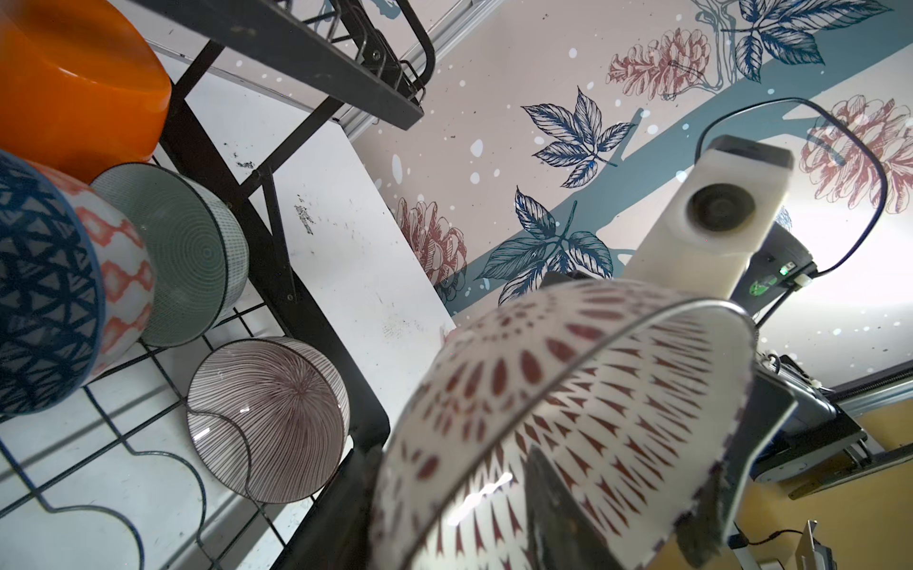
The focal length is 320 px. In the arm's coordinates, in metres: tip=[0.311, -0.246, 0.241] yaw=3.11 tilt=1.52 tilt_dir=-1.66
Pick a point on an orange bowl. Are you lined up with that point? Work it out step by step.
Orange bowl: at (74, 84)
Going straight down, the gripper lands: below the image
Gap right in the image ≈ -0.203 m
Gap up in the image ≈ 0.165 m
Image right, in the arm's axes = (cos(yaw), sin(yaw)) = (cos(3.11), sin(3.11)) = (-1.000, 0.032)
Image up, in the arm's axes = (-sin(yaw), cos(yaw)) = (-0.032, -1.000)
Move = gap right · image right + gap up · image up = -0.203 · (-1.000, 0.032) + 0.165 · (-0.032, -1.000) = (0.198, -0.171) m
Target = tip + move = (0.311, -0.246) + (0.198, -0.171) = (0.509, -0.417) m
Distance to move = √(0.198² + (-0.171)²) = 0.262 m
Lined up (within 0.02 m)? 0.262 ≥ 0.02, so no
